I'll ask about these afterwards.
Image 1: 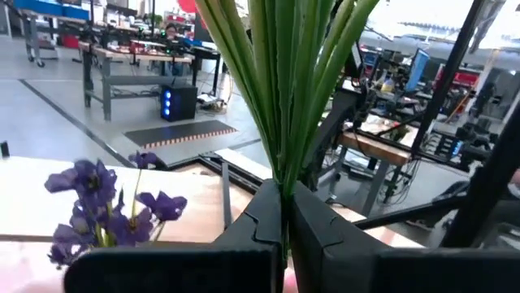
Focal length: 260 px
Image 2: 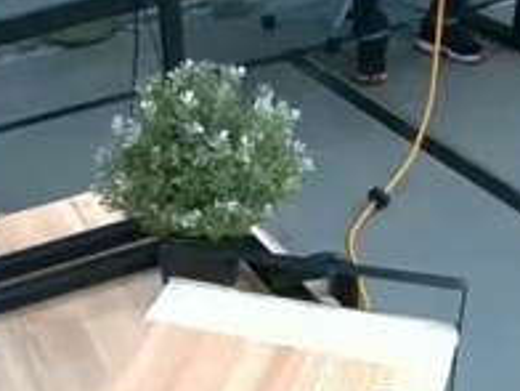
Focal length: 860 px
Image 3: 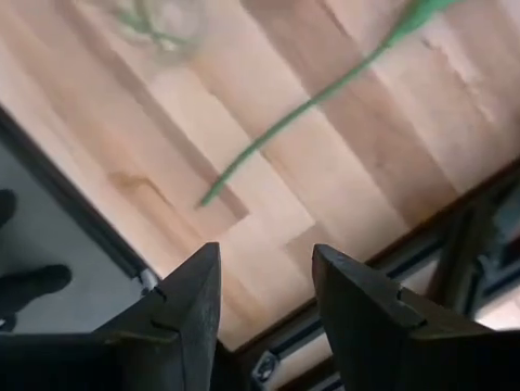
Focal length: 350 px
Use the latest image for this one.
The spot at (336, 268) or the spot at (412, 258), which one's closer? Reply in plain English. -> That would be the spot at (336, 268).
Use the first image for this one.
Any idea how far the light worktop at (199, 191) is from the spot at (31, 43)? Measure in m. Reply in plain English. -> They're about 5.92 m apart.
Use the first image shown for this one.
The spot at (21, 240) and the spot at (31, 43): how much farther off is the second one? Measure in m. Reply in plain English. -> Looks like 4.21 m.
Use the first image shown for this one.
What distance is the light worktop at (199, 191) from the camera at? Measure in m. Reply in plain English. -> 0.50 m.
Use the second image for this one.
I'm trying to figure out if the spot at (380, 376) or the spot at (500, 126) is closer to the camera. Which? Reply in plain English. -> The spot at (380, 376), it seems.
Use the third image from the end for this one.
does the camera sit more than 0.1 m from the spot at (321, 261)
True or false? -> False.
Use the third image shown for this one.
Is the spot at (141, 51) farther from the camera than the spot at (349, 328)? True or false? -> True.
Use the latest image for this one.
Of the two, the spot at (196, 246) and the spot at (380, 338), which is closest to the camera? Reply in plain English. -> The spot at (380, 338) is in front.
